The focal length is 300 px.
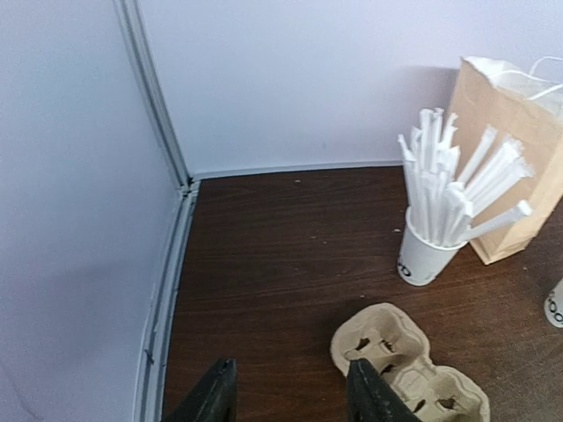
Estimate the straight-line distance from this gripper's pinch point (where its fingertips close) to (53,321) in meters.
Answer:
0.276

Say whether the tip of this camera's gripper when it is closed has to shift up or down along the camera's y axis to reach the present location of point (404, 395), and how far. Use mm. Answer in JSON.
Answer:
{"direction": "down", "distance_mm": 140}

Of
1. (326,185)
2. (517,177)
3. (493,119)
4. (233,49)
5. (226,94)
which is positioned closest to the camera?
(517,177)

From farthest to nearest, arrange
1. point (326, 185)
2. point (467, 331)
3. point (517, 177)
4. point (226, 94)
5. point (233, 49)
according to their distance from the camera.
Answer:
1. point (326, 185)
2. point (226, 94)
3. point (233, 49)
4. point (467, 331)
5. point (517, 177)

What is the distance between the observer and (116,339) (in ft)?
1.085

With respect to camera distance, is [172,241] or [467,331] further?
[172,241]

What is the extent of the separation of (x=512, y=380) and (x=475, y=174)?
0.290 meters

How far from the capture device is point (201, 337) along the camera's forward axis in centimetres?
37.3

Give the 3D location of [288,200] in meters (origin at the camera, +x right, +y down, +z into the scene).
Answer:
(-0.001, -0.034, 0.541)

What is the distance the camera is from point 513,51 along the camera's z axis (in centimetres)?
42.3

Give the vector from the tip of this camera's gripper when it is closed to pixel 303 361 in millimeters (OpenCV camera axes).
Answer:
(16, 127, 252)

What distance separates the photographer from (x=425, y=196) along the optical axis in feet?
0.891

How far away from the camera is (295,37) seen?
43.6 centimetres

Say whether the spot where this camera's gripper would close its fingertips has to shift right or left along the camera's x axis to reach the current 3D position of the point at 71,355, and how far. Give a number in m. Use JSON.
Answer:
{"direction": "left", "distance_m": 0.236}

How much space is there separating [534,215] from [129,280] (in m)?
0.611

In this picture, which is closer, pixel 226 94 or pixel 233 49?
pixel 233 49

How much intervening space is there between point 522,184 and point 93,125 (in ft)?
1.861

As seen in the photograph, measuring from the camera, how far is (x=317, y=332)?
14.63 inches

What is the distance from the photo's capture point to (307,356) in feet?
1.147

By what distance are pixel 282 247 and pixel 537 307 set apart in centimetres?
44.1

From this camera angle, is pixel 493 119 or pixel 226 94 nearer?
pixel 493 119

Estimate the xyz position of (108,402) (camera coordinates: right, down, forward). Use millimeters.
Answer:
(-227, 229, 275)

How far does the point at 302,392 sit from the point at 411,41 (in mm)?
579

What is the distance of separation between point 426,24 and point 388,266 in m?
0.430

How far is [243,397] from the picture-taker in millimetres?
316

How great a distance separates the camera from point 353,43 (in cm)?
44.4

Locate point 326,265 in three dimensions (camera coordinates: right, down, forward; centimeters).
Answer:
(5.6, 6.9, 44.4)
